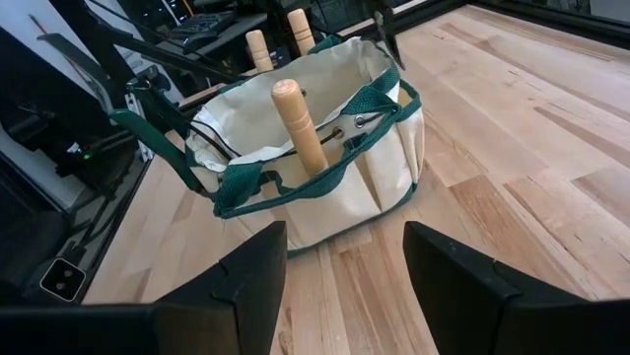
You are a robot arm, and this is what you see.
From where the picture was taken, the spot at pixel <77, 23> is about 0.56 m away.
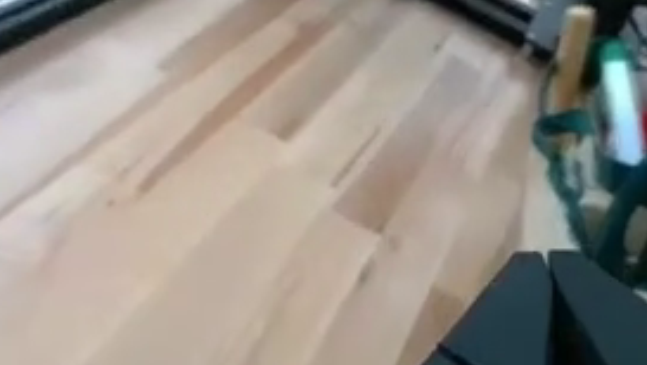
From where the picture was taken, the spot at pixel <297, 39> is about 0.69 m away.
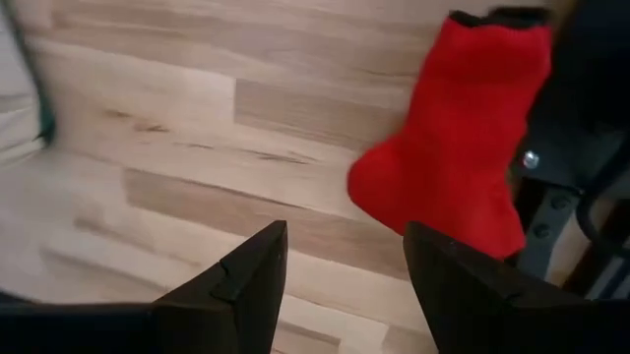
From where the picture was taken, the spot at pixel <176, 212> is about 0.28 m away.
